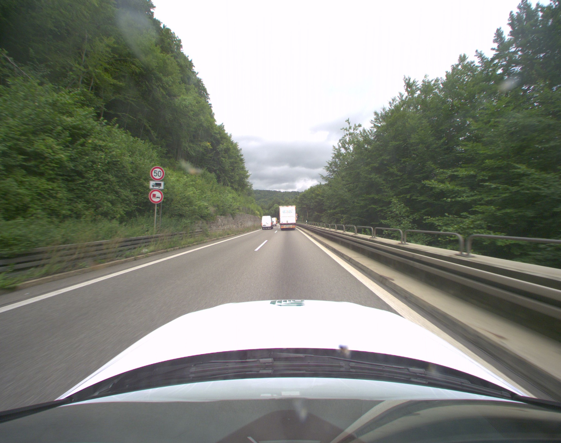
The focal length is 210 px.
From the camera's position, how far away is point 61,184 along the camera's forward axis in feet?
25.2

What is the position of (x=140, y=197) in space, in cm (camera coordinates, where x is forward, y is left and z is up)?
(1189, 817, 128)

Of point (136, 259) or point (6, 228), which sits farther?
point (136, 259)

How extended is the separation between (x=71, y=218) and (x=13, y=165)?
2.20 m

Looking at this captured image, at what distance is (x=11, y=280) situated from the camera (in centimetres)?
479

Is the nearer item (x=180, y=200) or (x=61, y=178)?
(x=61, y=178)

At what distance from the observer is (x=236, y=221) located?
1237 inches

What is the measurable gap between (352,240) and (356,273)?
12.5ft

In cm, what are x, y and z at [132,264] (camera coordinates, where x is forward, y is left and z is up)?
(770, 558, -162)

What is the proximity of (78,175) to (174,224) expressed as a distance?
5.62 m

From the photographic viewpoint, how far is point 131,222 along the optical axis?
10.7 m

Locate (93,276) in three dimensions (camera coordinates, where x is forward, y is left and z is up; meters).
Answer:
(6.03, 5.49, -1.60)

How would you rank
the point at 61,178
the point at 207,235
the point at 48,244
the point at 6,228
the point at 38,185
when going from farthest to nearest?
the point at 207,235 → the point at 61,178 → the point at 38,185 → the point at 48,244 → the point at 6,228

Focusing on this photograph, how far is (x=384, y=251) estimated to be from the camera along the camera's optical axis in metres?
6.25

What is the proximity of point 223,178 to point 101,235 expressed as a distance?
36111mm

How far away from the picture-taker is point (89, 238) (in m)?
6.73

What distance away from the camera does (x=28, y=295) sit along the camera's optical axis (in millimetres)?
4538

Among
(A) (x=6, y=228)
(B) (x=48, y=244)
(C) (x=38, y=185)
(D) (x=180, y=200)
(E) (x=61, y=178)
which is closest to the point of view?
(A) (x=6, y=228)

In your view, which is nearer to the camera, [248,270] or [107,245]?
[248,270]

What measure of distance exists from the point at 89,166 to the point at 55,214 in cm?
257

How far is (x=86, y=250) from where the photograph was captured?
658cm

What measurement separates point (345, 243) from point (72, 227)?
1089 cm

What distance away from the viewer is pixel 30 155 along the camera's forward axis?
7064mm
